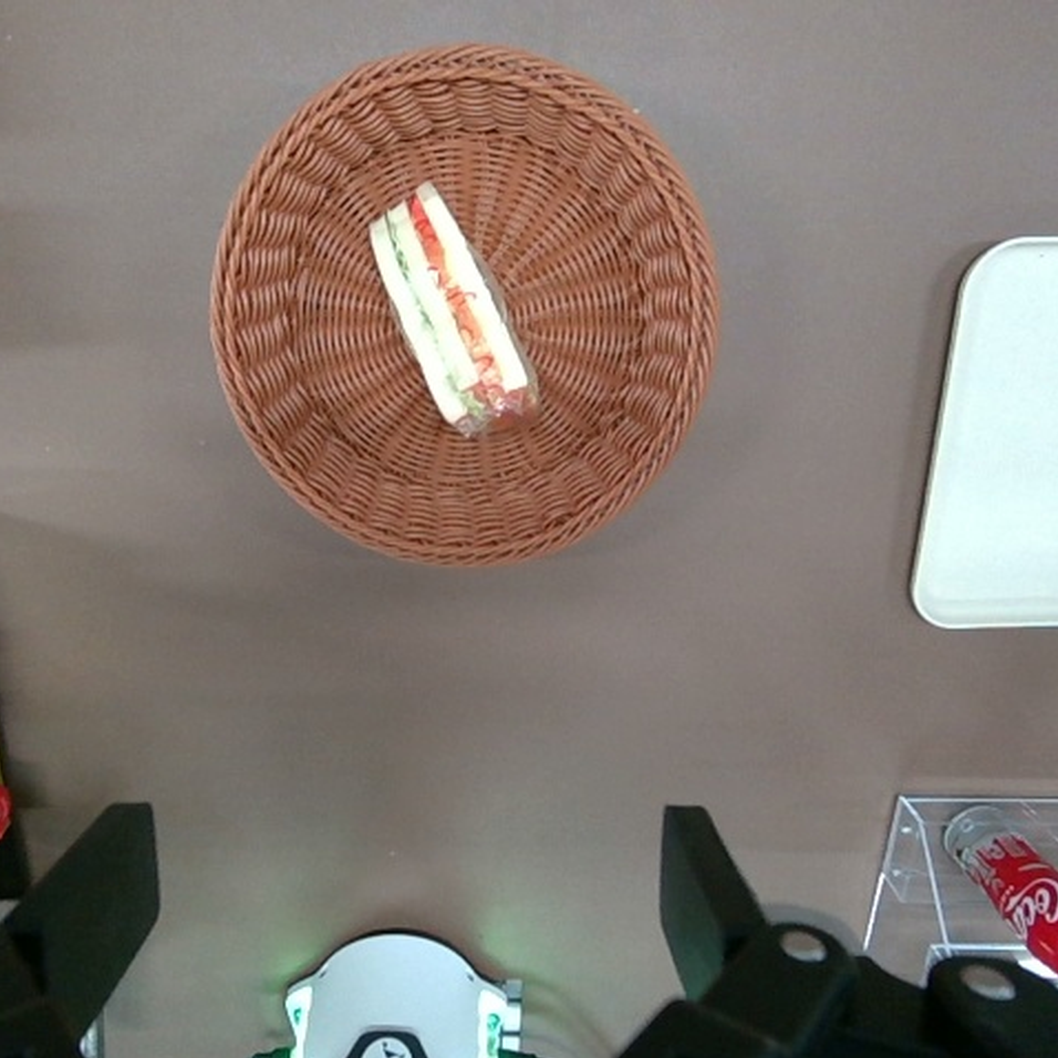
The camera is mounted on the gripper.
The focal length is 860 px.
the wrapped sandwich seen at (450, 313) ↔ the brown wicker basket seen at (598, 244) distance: 124 millimetres
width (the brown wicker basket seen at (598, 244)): 287 millimetres
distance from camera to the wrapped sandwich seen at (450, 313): 451 millimetres
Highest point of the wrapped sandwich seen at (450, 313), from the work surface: 134 millimetres
